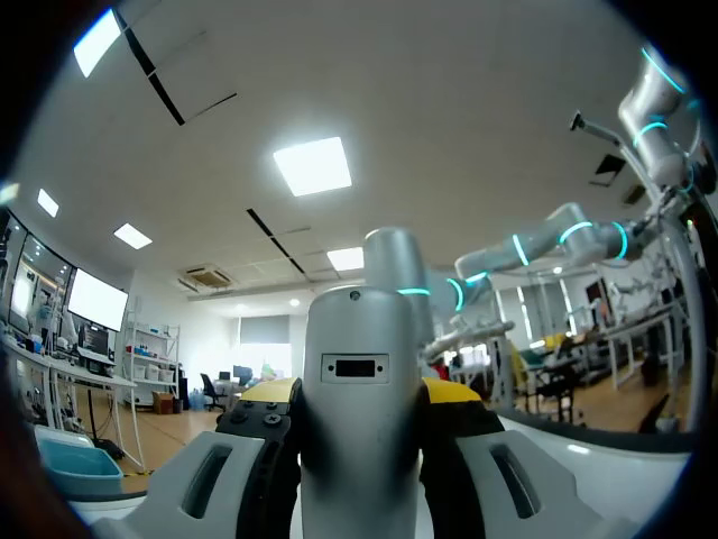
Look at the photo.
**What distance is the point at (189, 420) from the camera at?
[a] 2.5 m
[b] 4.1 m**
[a]

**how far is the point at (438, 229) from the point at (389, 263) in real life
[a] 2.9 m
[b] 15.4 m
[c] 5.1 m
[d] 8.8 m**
[a]

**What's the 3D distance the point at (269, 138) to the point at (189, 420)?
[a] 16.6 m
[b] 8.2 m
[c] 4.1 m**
[c]

